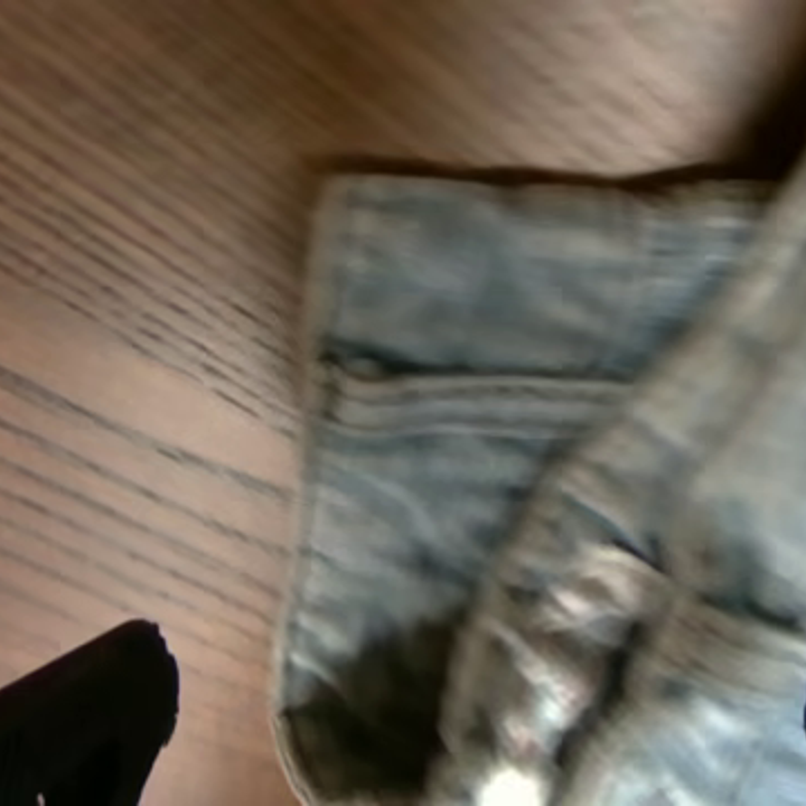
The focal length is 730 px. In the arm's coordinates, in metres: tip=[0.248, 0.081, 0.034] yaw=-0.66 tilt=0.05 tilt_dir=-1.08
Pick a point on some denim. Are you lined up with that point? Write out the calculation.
Denim: pixel (730, 422)
Where the gripper would land: (478, 482)
Error right in the image ≈ 0.044 m
Error up in the image ≈ 0.014 m
Image right, in the arm's axes = (cos(yaw), sin(yaw)) = (cos(-0.66), sin(-0.66)) = (0.790, -0.613)
Image up, in the arm's axes = (-sin(yaw), cos(yaw)) = (0.613, 0.790)
Move = error right * image right + error up * image up = 0.044 * (0.790, -0.613) + 0.014 * (0.613, 0.790) = (0.043, -0.016) m
New position = tip + move = (0.248, 0.081) + (0.043, -0.016) = (0.291, 0.065) m
Distance to move = sqrt(0.043^2 + (-0.016)^2) = 0.046 m
Lined up (within 0.02 m)? 0.046 >= 0.02, so no
